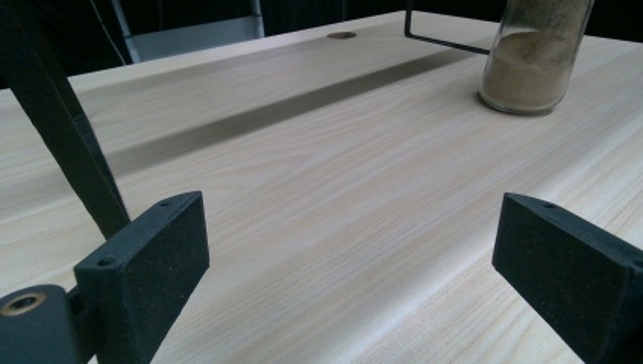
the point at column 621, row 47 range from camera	45cm
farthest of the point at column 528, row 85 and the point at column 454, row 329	the point at column 528, row 85
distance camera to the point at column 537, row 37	26cm
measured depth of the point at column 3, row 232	19cm
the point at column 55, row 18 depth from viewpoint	156cm
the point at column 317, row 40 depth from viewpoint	56cm
